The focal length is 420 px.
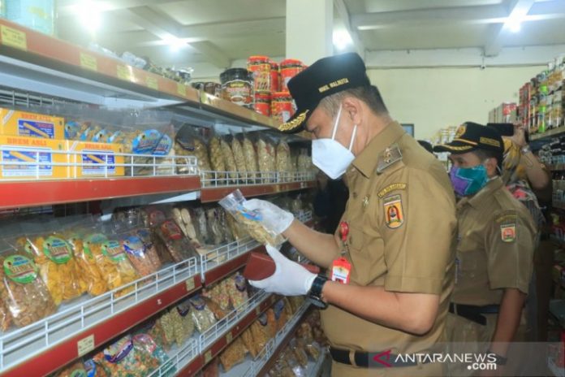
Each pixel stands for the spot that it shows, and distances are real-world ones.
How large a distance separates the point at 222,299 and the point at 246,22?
22.0 ft

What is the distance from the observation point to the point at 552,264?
4.91 meters

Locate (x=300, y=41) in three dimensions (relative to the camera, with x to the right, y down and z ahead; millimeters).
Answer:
(189, -1514, 4293)

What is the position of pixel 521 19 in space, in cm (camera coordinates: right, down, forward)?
(402, -283, 699)

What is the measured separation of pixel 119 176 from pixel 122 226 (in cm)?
58

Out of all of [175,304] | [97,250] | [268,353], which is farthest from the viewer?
[268,353]

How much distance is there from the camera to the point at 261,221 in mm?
2145

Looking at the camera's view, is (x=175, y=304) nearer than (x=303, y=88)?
No

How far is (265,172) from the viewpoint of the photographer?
2.87 metres

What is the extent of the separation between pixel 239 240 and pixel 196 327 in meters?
0.54

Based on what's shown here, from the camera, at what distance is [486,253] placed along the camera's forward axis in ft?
9.68

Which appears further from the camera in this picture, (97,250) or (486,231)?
(486,231)

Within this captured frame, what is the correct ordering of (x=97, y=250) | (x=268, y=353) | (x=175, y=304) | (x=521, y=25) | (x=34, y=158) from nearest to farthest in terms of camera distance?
(x=34, y=158) < (x=97, y=250) < (x=175, y=304) < (x=268, y=353) < (x=521, y=25)

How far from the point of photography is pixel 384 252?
1561 mm

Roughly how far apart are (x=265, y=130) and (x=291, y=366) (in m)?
1.98

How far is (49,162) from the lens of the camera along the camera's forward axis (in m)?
1.14

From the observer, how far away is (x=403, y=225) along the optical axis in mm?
1454

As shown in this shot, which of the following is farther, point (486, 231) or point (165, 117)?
point (486, 231)

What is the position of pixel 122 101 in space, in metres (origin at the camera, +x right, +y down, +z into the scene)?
(-0.77, -0.41, 1.98)

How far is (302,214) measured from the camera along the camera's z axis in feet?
12.9

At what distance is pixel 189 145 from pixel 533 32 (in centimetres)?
844

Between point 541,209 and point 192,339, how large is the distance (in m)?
4.58

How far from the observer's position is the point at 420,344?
5.51 feet
